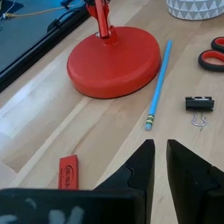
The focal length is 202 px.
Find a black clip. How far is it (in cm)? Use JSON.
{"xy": [198, 104], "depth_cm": 24.2}
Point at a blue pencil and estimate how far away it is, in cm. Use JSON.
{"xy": [159, 84], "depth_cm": 27.8}
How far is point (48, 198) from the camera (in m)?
0.035
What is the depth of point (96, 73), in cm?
27.7
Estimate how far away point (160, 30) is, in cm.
36.6
